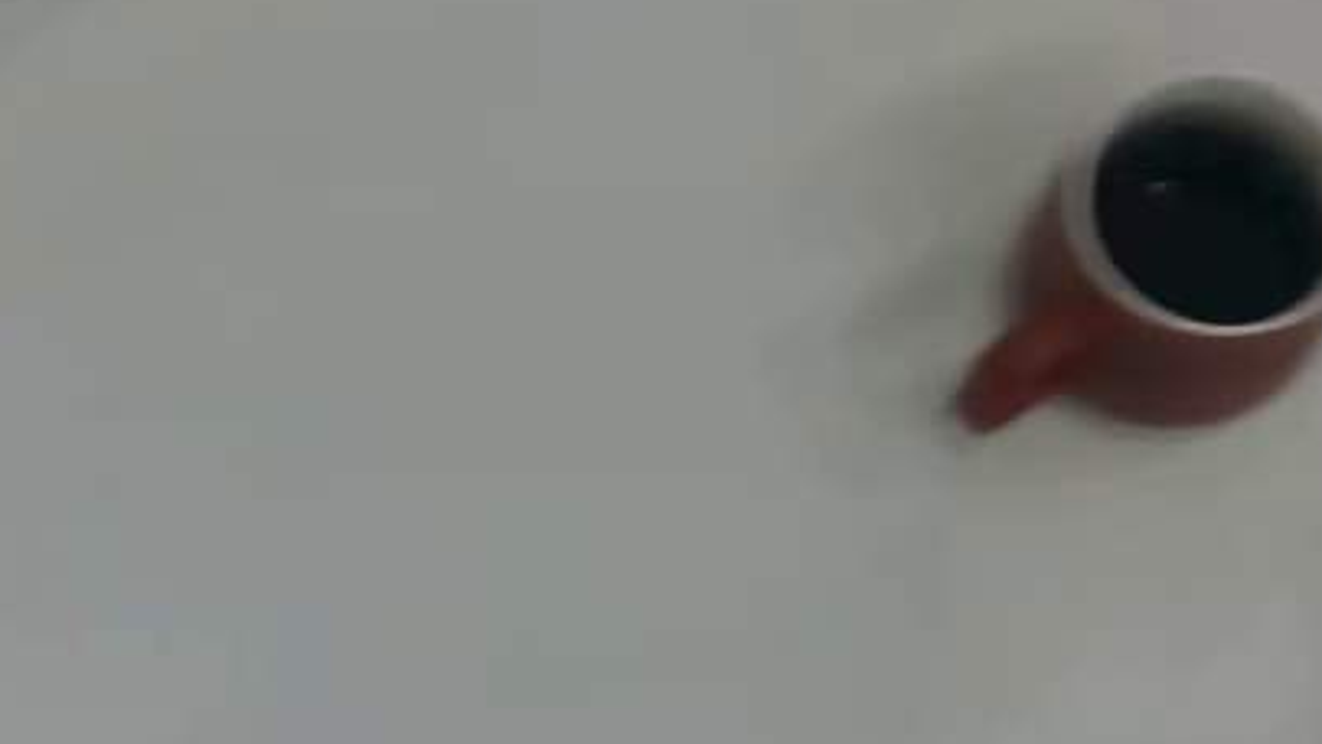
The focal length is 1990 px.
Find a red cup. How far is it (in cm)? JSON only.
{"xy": [1095, 341], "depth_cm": 60.6}
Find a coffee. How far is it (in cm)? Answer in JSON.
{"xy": [1215, 223], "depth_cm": 64.0}
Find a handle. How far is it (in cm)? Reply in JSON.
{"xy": [1029, 370], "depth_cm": 61.0}
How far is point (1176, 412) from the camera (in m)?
0.634
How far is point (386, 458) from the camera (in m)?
0.677
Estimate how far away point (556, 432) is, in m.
0.673
